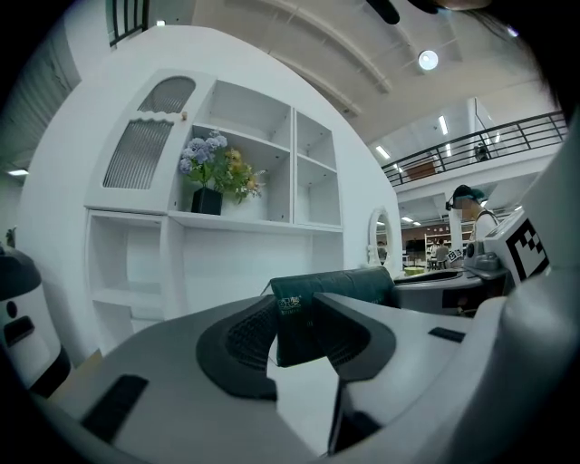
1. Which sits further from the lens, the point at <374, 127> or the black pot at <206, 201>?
the point at <374, 127>
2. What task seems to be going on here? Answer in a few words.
Gripping a dark green item near shelves
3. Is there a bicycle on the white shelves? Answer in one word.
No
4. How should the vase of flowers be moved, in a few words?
Hold the vase, keep it upright
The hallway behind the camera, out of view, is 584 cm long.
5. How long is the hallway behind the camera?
The hallway behind the camera is 584 cm long.
